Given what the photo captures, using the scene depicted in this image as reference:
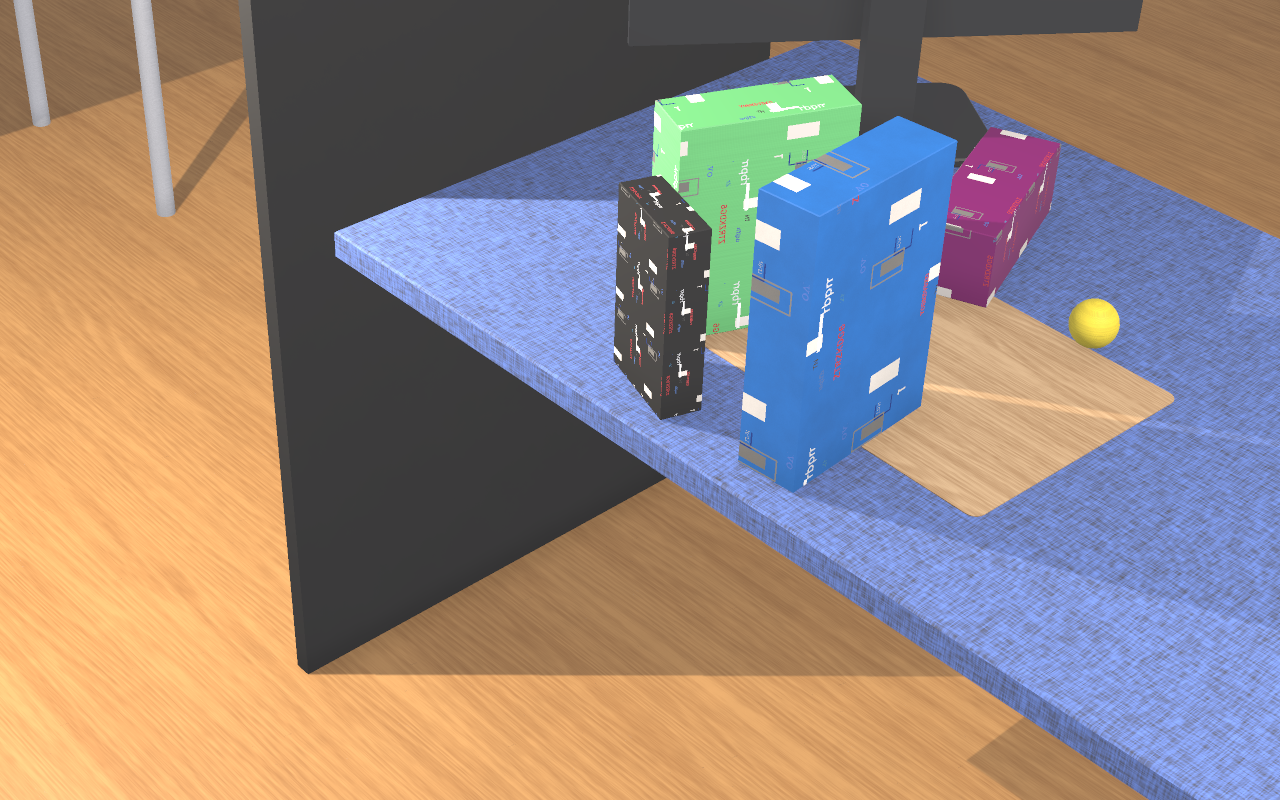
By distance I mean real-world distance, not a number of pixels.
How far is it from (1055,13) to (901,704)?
772 millimetres

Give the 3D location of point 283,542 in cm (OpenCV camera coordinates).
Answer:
(-43.2, 17.2, 242.3)

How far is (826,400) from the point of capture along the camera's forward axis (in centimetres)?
151.3

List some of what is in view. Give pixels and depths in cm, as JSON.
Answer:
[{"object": "box", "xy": [661, 295], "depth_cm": 154.9}]

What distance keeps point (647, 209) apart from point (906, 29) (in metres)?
0.514

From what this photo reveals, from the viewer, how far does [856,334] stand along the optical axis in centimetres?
150.4

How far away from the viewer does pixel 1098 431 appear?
1.615m

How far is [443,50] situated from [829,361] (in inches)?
25.73

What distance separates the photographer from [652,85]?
7.204 ft

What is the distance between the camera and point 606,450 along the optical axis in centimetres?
243.7

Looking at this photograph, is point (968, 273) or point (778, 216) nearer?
point (778, 216)

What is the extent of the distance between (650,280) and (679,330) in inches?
1.78

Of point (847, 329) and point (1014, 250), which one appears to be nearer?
point (847, 329)

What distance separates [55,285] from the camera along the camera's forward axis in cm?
287.9

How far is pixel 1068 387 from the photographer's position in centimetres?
166.5

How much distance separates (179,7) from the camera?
3.665 m

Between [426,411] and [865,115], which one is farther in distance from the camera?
[426,411]

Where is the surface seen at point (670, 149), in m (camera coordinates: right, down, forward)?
(0.025, -0.202, 1.616)
